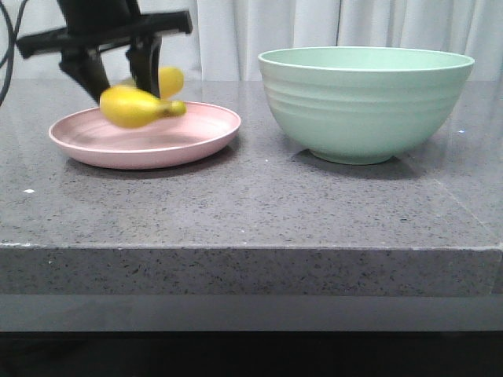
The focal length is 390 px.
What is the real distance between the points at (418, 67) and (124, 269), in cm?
37.1
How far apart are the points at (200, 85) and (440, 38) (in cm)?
51.4
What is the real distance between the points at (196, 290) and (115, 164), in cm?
14.3
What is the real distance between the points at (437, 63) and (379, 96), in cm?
15.8
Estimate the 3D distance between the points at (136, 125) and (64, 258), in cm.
12.8
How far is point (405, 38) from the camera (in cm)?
79.6
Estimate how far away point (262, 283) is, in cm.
26.1
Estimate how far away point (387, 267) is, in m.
0.26
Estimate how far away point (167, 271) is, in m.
0.26
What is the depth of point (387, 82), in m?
0.29
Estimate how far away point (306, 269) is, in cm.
25.6
